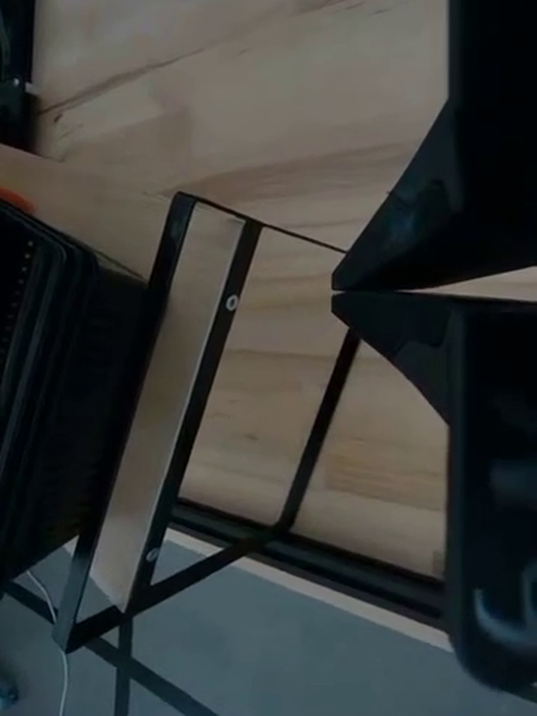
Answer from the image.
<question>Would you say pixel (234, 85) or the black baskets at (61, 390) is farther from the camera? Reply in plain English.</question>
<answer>Pixel (234, 85), it's more distant.</answer>
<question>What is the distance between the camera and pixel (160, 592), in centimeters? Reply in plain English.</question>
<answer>Approximately 26 centimeters.</answer>
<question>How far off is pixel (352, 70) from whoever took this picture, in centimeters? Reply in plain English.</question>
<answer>Looks like 32 centimeters.</answer>
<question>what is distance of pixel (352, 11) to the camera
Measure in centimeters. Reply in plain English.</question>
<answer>Somewhere near 32 centimeters.</answer>
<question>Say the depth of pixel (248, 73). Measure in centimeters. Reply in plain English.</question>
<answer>It's 37 centimeters away.</answer>
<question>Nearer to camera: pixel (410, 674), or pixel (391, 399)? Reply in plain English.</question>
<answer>The closer one is pixel (391, 399).</answer>
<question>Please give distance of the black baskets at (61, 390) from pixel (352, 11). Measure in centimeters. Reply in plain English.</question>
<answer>approx 32 centimeters</answer>
